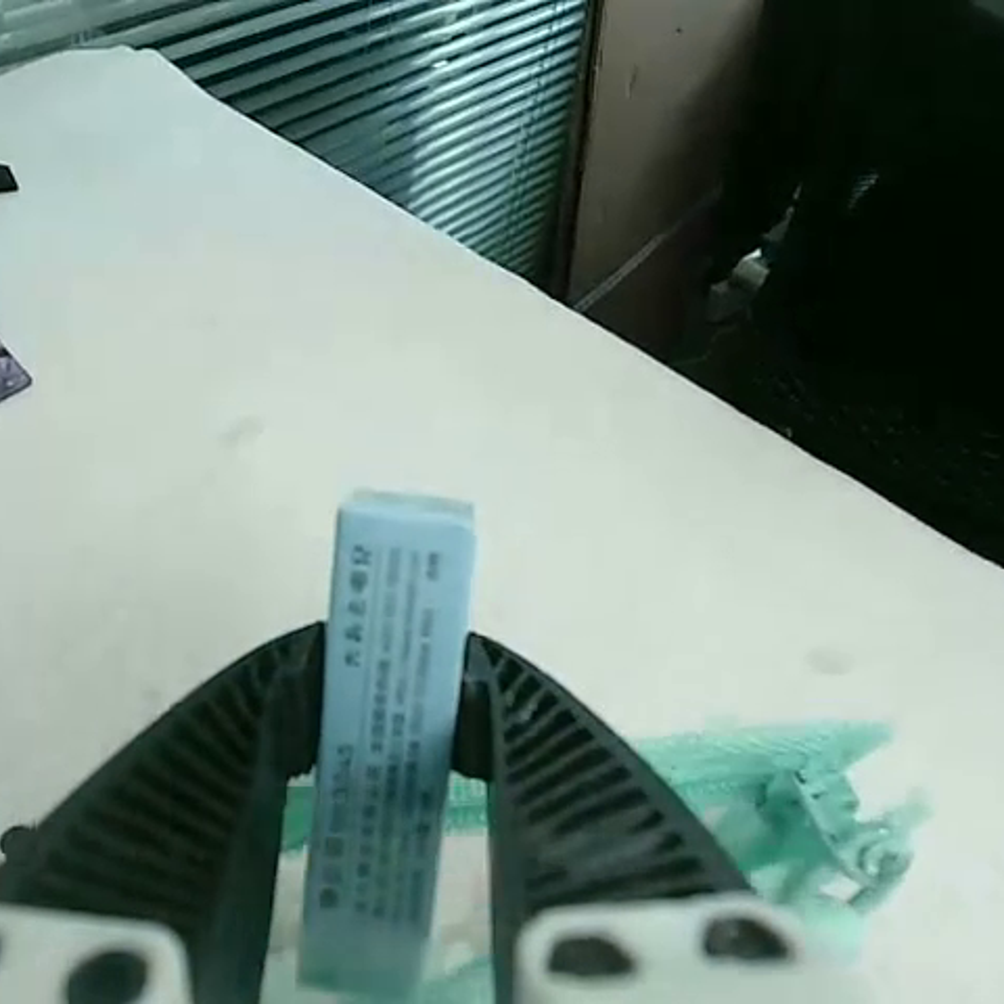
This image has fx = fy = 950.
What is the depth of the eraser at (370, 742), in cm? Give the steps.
Real size ≈ 1.7 cm
Edges: (320, 738), (451, 750)
Apparent size = sqrt((451 - 320)^2 + (750 - 738)^2) = 132 px
Distance = focal length * real size / apparent size = 950 * 1.7 / 132 = 12.2 cm
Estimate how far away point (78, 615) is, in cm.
34.1
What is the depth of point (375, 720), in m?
0.13
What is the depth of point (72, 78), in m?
0.59
